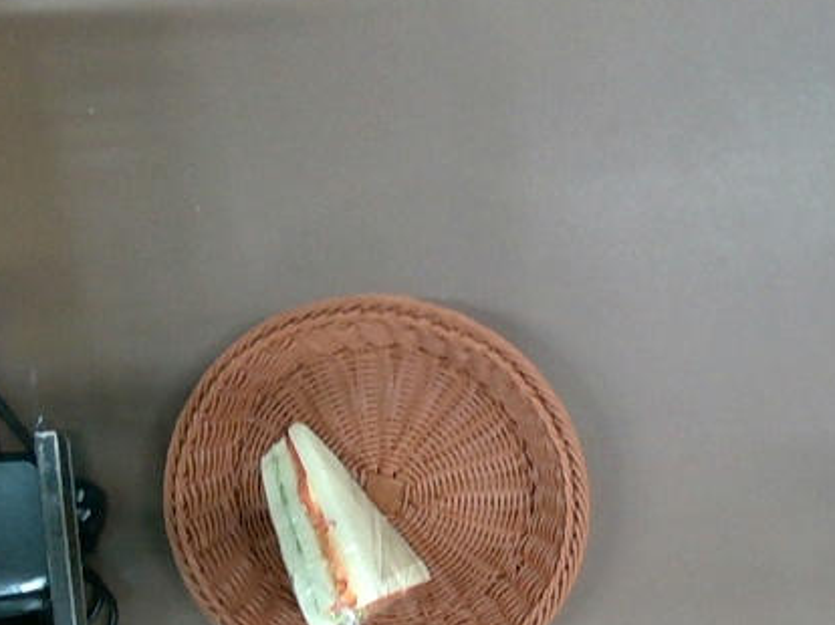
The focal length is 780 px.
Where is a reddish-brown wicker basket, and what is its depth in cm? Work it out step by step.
Location: (434, 410)
Endpoints: (166, 498), (587, 498)
Apparent size = 587 - 166 = 421 px
True size ~ 29.2 cm
Distance from the camera = focal length * true size / apparent size = 780 * 29.2 / 421 = 54.1 cm
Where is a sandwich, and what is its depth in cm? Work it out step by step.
Location: (349, 561)
Endpoints: (284, 564), (367, 496)
Apparent size = sqrt((367 - 284)**2 + (564 - 496)**2) = 107 px
True size ~ 7.0 cm
Distance from the camera = focal length * true size / apparent size = 780 * 7.0 / 107 = 51.0 cm
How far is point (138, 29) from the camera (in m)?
0.527
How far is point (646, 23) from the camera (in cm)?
52.8
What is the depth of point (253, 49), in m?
0.530
